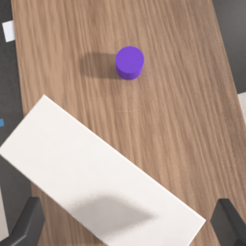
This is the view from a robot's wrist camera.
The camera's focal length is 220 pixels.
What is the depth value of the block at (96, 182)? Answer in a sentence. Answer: It's roughly 16.0 centimeters from the lens.
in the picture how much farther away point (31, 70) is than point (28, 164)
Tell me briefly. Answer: Close to 10.3 centimeters.
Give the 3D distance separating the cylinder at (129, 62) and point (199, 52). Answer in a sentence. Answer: They're about 9.2 centimeters apart.
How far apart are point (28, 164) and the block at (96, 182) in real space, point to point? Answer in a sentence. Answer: I'd say 5.4 centimeters.
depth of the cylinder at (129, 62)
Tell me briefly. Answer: Roughly 24.3 centimeters.
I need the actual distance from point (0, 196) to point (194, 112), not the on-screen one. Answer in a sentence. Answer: They're about 24.5 centimeters apart.
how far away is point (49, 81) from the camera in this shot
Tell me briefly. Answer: Roughly 26.2 centimeters from the viewpoint.
